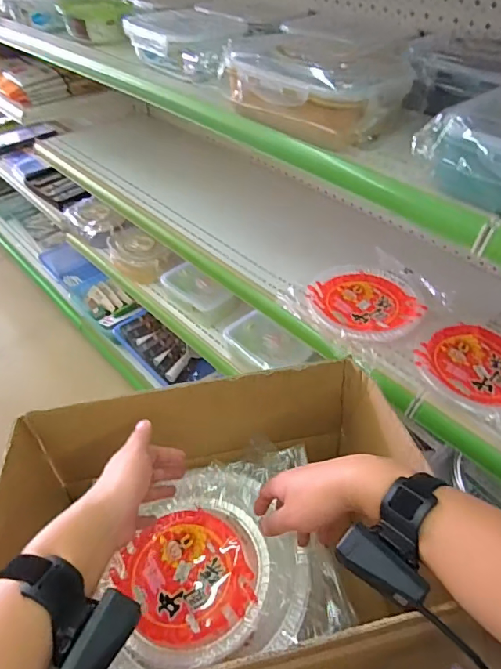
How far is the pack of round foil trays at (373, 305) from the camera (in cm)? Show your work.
Endpoints: (307, 286), (418, 322)
Real span ≈ 19.3 cm
Span in pixels = √((418 - 307)² + (322 - 286)²) = 117 px
Focal length ≈ 450 px
Distance from the camera = focal length × real span / span in pixels = 450 × 19.3 / 117 = 74.2 cm
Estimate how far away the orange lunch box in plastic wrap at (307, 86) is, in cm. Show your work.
Endpoints: (224, 64), (412, 83)
Real span ≈ 24.3 cm
Span in pixels = √((412 - 224)² + (83 - 64)²) = 189 px
Distance from the camera = focal length × real span / span in pixels = 450 × 24.3 / 189 = 57.9 cm
